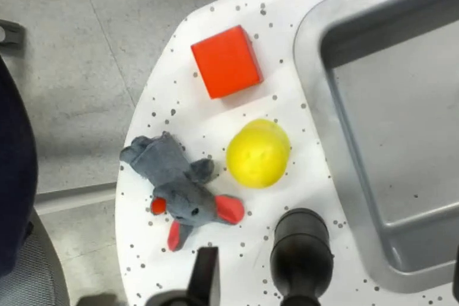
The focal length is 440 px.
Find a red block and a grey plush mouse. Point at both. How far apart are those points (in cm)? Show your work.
Red block: at (225, 62), depth ≈ 23.1 cm
Grey plush mouse: at (182, 193), depth ≈ 24.5 cm
Difference in the image plane ≈ 7.4 cm
Depth difference = 24.5 - 23.1 = 1.4 cm
Total distance = √(difference in the image plane² + depth difference²) = √(7.4² + 1.4²) = 7.5 cm
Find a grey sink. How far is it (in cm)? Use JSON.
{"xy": [376, 265], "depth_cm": 27.8}
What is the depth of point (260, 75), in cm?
24.5
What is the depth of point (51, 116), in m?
0.865
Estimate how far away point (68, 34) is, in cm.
82.0
